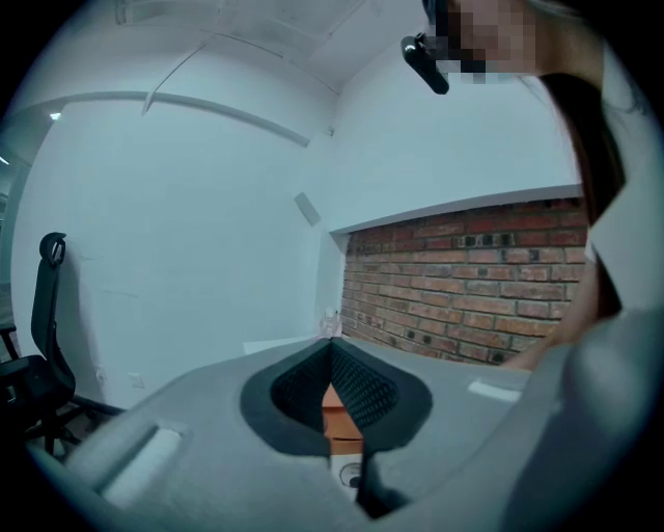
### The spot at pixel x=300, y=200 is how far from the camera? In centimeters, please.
97.9 centimeters, roughly.

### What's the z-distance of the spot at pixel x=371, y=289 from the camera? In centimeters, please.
I'd estimate 85.7 centimeters.

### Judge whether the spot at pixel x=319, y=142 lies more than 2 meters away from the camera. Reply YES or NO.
NO

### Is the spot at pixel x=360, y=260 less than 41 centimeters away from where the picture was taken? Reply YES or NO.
NO

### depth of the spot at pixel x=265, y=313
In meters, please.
Approximately 0.871 meters.

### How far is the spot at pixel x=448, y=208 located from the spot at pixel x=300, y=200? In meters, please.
About 0.836 meters, straight-line.

